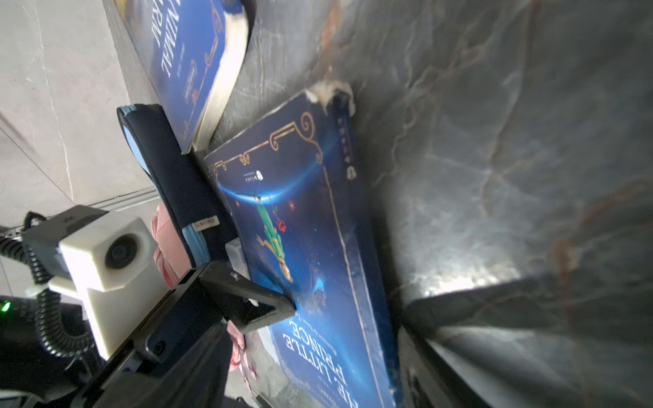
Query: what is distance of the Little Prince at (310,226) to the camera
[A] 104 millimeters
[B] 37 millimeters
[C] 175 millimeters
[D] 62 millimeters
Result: A
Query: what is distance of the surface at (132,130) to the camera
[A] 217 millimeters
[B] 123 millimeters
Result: A
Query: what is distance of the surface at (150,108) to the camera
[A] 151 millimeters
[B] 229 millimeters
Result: B
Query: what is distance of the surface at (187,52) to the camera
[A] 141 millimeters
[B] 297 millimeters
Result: A
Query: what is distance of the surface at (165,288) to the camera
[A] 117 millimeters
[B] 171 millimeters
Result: B
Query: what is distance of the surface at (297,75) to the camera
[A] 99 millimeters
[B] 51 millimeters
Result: A
